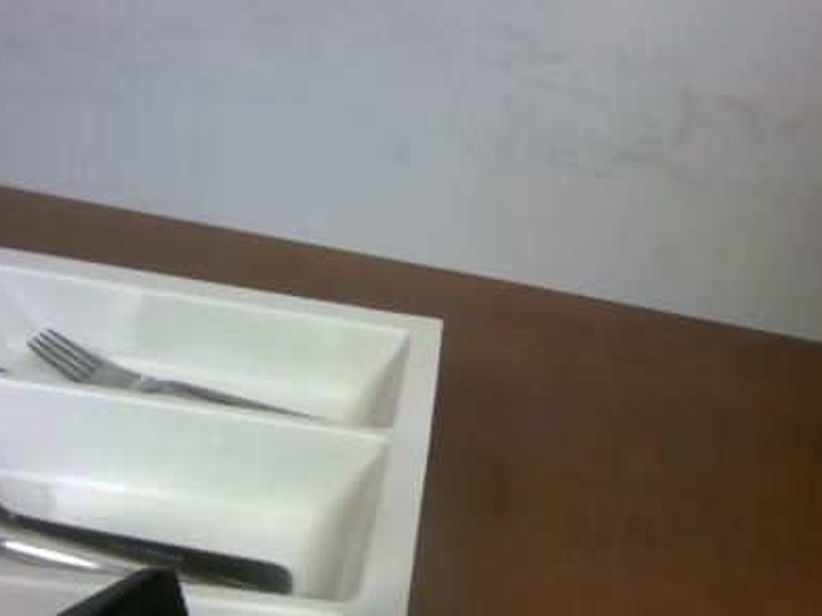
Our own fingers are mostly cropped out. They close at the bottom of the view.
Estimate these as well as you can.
How far in the gripper's pointing direction does the tray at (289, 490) lie beyond the fingertips?
=> 19.3 cm.
Would the gripper have to move left or right to meet the tray?
=> Left.
